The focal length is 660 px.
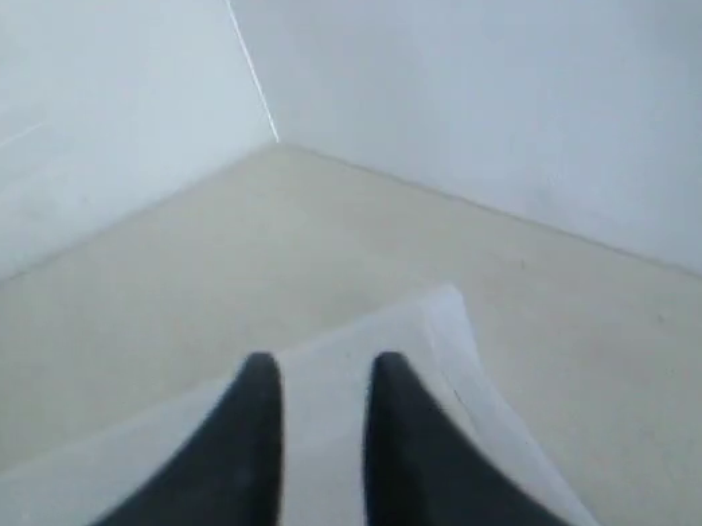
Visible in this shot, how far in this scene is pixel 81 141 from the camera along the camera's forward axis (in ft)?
2.66

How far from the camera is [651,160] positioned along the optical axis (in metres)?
0.44

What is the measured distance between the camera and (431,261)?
58.2 centimetres

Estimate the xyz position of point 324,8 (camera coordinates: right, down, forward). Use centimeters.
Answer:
(-2.7, -25.8, 66.1)

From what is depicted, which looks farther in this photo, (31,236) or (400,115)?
(31,236)

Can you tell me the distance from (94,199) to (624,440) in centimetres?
69.5

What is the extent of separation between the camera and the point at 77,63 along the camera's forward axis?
2.550 feet

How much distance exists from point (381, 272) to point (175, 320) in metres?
0.20

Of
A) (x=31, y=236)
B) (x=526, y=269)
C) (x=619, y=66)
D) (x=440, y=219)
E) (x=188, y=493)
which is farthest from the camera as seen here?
(x=31, y=236)

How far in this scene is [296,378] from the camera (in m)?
0.43

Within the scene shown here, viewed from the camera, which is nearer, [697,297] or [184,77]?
[697,297]

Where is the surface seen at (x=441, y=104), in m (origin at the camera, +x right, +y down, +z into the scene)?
(0.082, -0.143, 0.593)

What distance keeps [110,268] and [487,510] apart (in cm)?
75.9

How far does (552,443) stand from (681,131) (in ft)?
0.67

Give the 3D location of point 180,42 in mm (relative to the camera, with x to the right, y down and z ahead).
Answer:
(-220, -285, 839)

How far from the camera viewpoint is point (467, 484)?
0.08m

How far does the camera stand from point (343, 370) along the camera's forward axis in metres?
0.44

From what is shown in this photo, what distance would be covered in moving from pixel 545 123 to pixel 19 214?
2.059 ft

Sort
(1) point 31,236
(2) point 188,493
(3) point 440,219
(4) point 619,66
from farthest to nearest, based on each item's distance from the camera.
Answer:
(1) point 31,236, (3) point 440,219, (4) point 619,66, (2) point 188,493

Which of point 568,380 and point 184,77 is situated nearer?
point 568,380

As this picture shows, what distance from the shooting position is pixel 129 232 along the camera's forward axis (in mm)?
850

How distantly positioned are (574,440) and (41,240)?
688 mm

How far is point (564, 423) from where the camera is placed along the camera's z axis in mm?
398
